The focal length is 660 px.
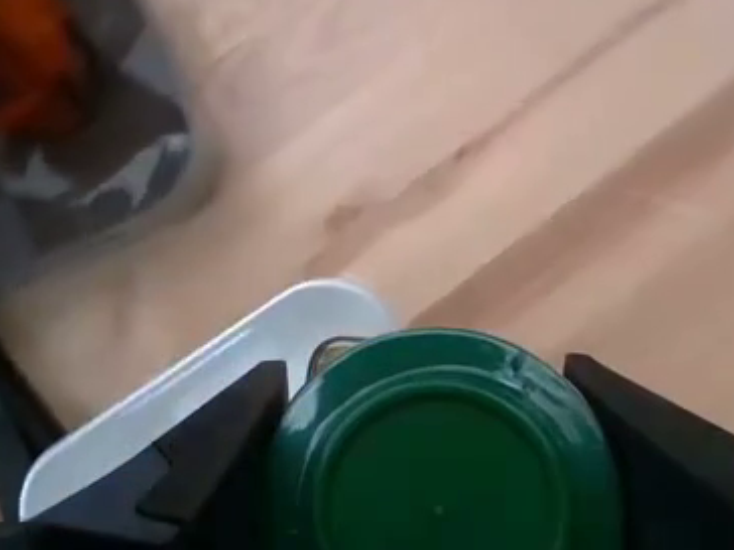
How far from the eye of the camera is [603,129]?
0.285 metres

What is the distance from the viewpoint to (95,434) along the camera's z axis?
0.208 m

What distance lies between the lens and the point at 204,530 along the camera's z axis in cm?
6.2

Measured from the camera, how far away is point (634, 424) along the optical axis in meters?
0.077

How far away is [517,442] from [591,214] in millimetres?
226

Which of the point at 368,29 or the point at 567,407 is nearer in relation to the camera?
the point at 567,407

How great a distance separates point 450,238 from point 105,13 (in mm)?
181

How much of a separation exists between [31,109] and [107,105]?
3.7 cm

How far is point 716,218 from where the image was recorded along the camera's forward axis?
0.938 feet

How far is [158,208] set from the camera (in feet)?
0.942

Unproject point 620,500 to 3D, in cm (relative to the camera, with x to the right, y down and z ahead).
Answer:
(3.0, 2.7, 7.8)

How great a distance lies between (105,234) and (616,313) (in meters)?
0.227

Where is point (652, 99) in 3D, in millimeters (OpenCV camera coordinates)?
(123, -76, 285)

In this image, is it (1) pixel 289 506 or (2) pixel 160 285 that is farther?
(2) pixel 160 285

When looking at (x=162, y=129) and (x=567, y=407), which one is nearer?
(x=567, y=407)

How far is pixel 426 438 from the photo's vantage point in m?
0.081

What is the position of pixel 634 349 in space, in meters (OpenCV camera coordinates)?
(0.117, 0.033, 0.288)

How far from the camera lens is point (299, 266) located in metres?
0.288

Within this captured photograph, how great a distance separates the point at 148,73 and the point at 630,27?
21.0cm

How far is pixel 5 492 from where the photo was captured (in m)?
0.251

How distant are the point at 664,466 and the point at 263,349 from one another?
0.152 meters
